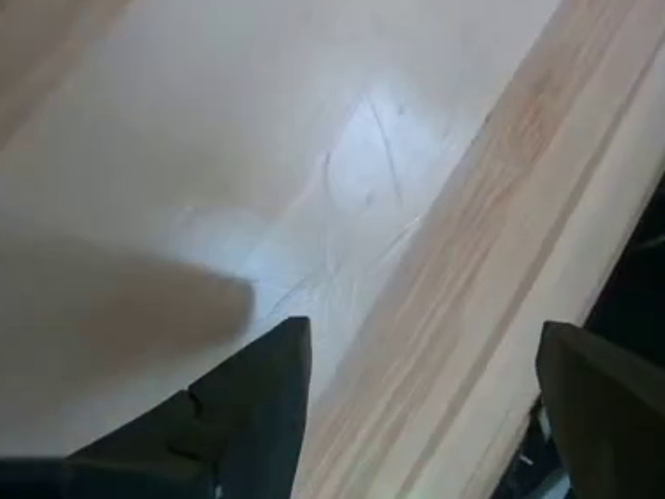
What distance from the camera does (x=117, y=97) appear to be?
0.252 feet

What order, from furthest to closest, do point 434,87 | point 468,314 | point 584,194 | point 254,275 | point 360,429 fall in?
point 584,194 > point 468,314 > point 360,429 > point 434,87 > point 254,275

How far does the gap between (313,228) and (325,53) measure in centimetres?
3.4

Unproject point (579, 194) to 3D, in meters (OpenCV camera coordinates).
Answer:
(0.107, -0.024, 0.240)

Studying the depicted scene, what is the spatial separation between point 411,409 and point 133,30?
151 mm

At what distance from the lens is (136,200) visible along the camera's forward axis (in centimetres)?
8.5

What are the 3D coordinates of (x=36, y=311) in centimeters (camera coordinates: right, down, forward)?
(-4.0, 0.8, 8.0)

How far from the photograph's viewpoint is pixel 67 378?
8.8 centimetres

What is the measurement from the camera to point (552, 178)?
20.8cm

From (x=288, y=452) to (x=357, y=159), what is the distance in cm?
5.9

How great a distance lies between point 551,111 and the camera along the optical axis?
0.18 metres

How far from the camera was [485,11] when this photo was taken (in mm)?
133

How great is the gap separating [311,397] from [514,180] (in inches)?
3.80

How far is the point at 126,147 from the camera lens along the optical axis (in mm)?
80

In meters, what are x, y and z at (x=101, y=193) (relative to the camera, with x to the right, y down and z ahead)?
(-0.031, -0.008, 0.080)

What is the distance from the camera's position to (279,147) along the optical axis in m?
0.10

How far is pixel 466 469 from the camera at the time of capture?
26.8 centimetres

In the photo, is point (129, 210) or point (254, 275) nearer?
point (129, 210)

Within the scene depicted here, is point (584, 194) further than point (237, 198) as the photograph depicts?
Yes

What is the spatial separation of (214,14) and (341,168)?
0.138 ft

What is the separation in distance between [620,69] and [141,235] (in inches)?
8.16

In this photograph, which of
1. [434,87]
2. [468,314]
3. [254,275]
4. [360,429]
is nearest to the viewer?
[254,275]

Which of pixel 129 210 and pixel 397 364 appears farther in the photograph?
pixel 397 364
